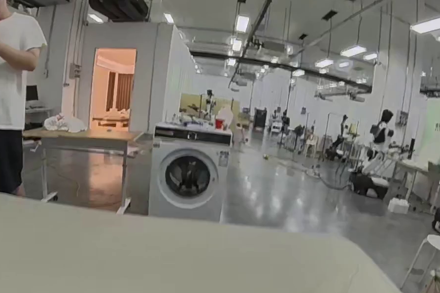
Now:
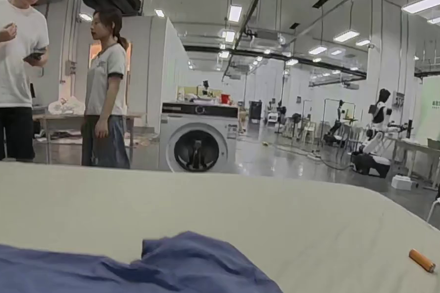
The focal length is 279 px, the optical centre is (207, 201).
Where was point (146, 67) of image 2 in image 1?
[151, 73]
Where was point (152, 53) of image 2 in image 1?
[157, 59]
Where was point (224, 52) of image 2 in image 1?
[231, 59]
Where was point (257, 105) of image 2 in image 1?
[262, 113]
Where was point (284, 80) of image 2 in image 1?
[290, 89]
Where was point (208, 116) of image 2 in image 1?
[200, 143]
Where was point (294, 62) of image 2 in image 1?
[300, 73]
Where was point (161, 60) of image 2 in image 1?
[165, 67]
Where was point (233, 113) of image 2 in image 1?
[226, 140]
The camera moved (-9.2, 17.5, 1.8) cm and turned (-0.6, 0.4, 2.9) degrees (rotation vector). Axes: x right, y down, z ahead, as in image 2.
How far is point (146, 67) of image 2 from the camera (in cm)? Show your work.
Same point in image 1: (151, 73)
Lens distortion: too large to triangulate
Estimated depth: about 617.5 cm
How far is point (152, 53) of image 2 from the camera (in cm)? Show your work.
Same point in image 1: (157, 59)
Lens distortion: too large to triangulate
Estimated depth: about 606.2 cm
